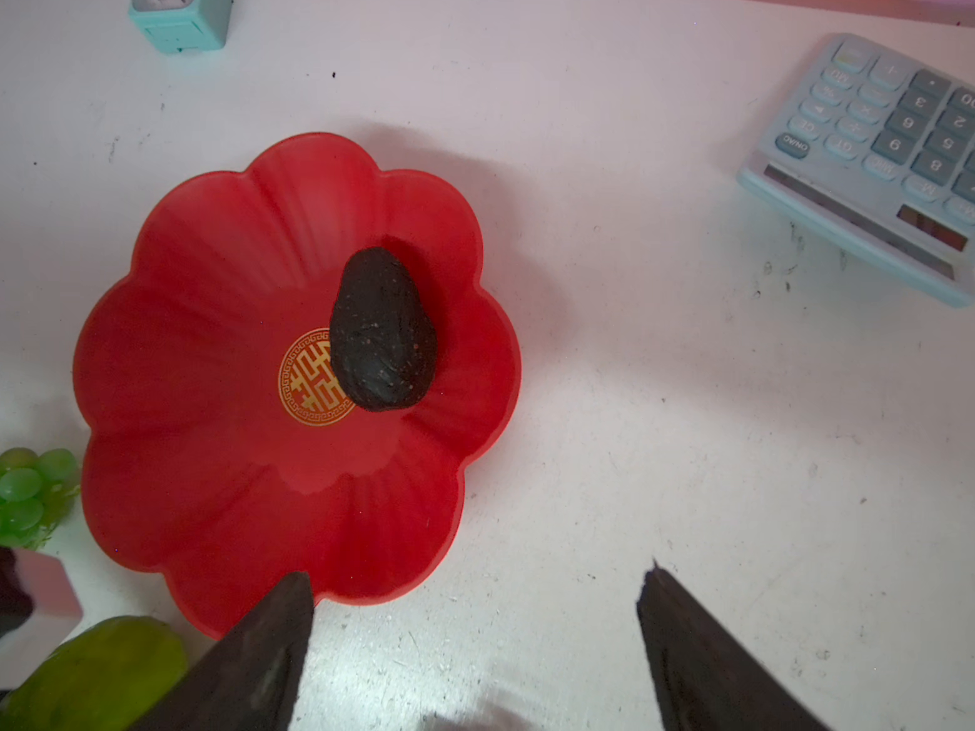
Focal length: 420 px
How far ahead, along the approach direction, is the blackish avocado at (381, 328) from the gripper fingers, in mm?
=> The blackish avocado at (381, 328) is 139 millimeters ahead.
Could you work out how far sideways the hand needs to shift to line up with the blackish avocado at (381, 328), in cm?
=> 5.4 centimeters to the left, more or less.
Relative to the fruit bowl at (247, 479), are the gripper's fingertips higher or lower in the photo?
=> In the photo, the gripper's fingertips appear lower than the fruit bowl at (247, 479).
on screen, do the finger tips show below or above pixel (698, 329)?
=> The finger tips appear below pixel (698, 329) in the picture.
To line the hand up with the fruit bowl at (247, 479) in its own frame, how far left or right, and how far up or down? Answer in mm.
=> You'd move 147 millimeters to the left and 94 millimeters down.
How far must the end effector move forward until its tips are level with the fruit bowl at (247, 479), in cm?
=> Approx. 13.9 centimeters.
